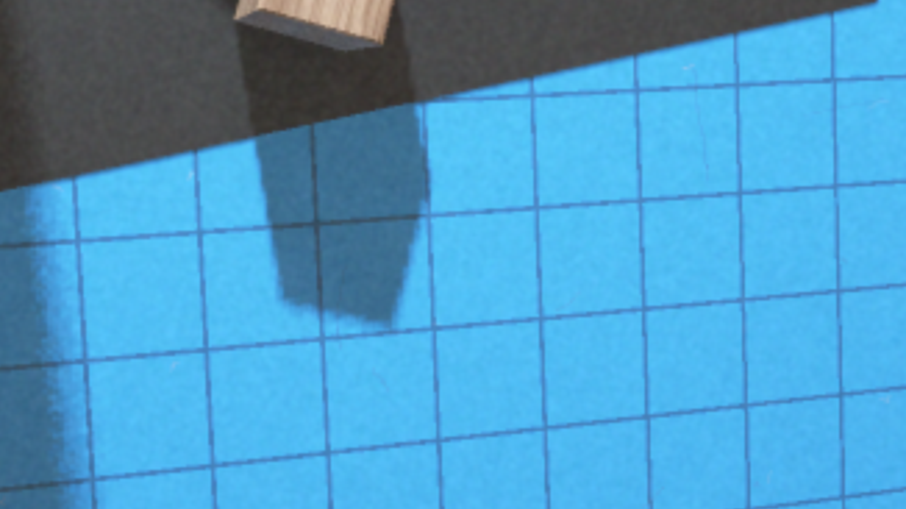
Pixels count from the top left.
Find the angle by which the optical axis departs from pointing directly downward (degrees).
Around 18°

